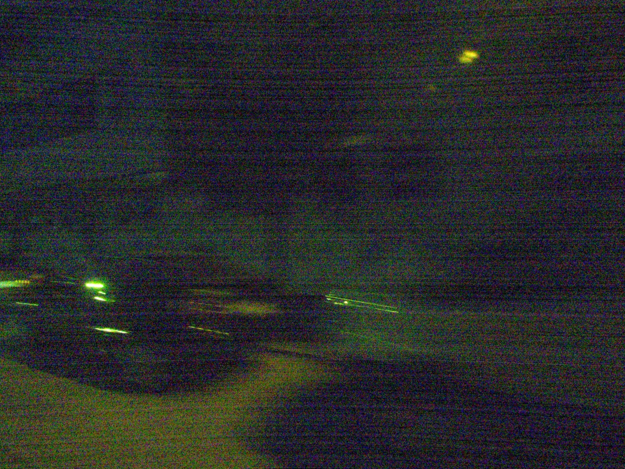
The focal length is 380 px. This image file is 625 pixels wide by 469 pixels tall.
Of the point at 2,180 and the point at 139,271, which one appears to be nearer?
the point at 139,271

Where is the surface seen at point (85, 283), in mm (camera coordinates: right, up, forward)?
(-2785, -573, 4603)

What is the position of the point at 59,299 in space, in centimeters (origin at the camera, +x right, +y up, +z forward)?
(-320, -79, 473)

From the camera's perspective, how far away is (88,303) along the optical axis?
171 inches

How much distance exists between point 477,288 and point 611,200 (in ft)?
2.39

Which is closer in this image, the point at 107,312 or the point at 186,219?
the point at 107,312

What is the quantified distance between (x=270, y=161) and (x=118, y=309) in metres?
3.85

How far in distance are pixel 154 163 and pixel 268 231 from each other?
4064mm

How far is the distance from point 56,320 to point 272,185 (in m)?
4.98

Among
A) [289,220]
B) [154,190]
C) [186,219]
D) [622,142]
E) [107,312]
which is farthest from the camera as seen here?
[154,190]

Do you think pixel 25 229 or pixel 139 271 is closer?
pixel 139 271

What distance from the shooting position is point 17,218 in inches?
653

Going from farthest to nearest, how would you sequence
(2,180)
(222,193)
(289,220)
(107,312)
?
(2,180)
(289,220)
(222,193)
(107,312)

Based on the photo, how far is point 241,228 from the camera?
10.8 m

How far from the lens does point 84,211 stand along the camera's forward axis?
1378 centimetres

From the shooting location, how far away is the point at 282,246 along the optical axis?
10111 mm

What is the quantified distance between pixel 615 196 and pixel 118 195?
1454cm

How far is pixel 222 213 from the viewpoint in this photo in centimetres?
1116

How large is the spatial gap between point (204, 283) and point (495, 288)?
2.74m

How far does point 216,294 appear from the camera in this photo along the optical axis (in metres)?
3.86

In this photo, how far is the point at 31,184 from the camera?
1478cm

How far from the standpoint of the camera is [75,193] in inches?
536

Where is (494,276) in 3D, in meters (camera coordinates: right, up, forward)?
(0.99, -0.22, 2.11)
